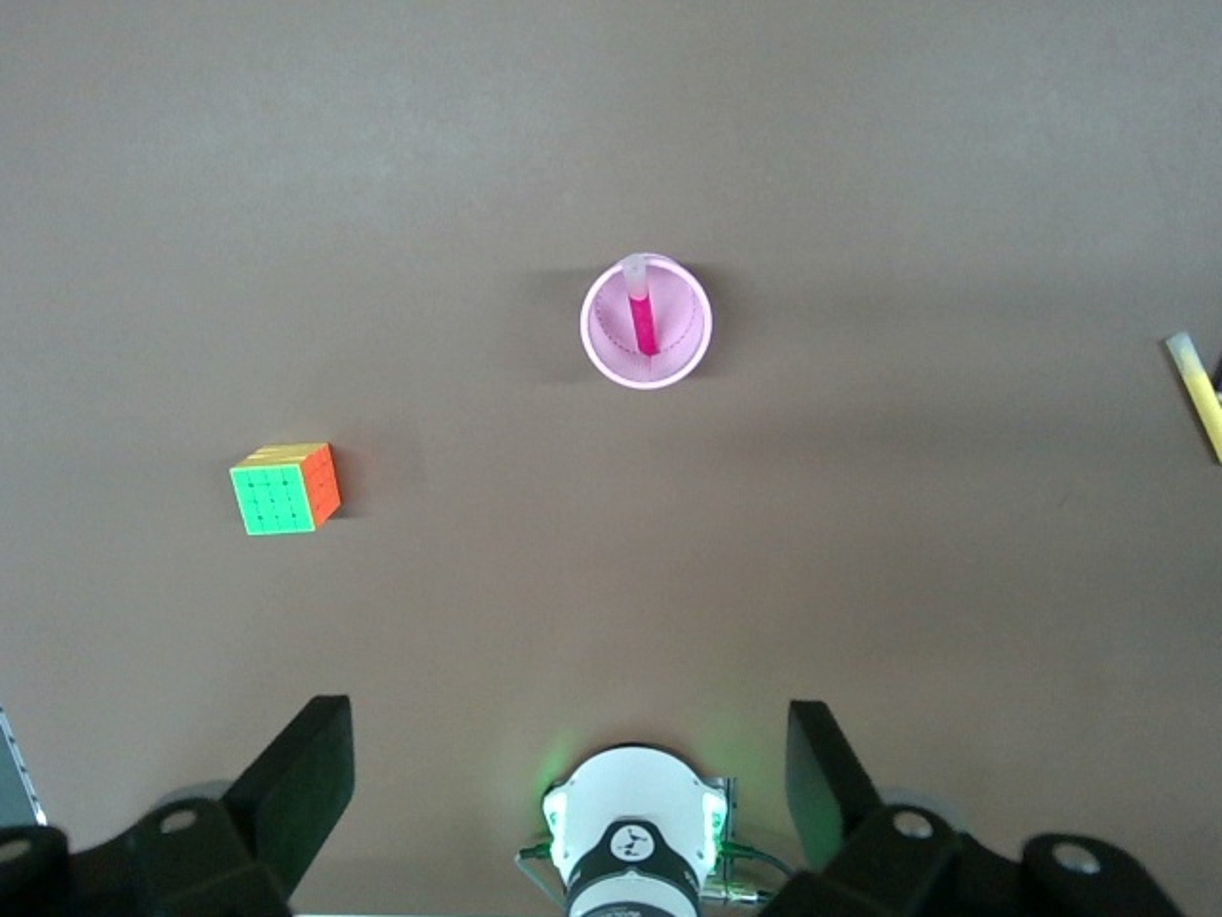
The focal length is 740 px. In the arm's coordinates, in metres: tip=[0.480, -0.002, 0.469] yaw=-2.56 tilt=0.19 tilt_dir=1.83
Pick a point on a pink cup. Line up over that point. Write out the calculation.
Pink cup: pixel (621, 358)
Going straight down, the gripper lands at: (638, 387)
Gap right in the picture ≈ -0.012 m
Gap up in the picture ≈ 0.031 m
Picture right, in the arm's axes = (cos(yaw), sin(yaw)) = (cos(-2.56), sin(-2.56)) = (-0.836, -0.549)
Picture up, in the arm's axes = (-sin(yaw), cos(yaw)) = (0.549, -0.836)
Move = gap right × picture right + gap up × picture up = -0.012 × (-0.836, -0.549) + 0.031 × (0.549, -0.836) = (0.027, -0.019) m
New position = tip + move = (0.480, -0.002) + (0.027, -0.019) = (0.507, -0.021) m
Length of the move = √(0.027² + (-0.019)²) = 0.033 m
Lined up already (within 0.02 m)? 0.033 ≥ 0.02, so no
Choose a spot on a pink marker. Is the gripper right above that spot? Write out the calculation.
Pink marker: pixel (634, 266)
Going straight down, the gripper lands at: (638, 387)
Gap right in the picture ≈ 0.002 m
Gap up in the picture ≈ 0.099 m
Picture right, in the arm's axes = (cos(yaw), sin(yaw)) = (cos(-2.56), sin(-2.56)) = (-0.836, -0.549)
Picture up, in the arm's axes = (-sin(yaw), cos(yaw)) = (0.549, -0.836)
Move = gap right × picture right + gap up × picture up = 0.002 × (-0.836, -0.549) + 0.099 × (0.549, -0.836) = (0.053, -0.084) m
New position = tip + move = (0.480, -0.002) + (0.053, -0.084) = (0.533, -0.086) m
Length of the move = √(0.053² + (-0.084)²) = 0.099 m
Lined up (within 0.02 m)? 0.099 ≥ 0.02, so no
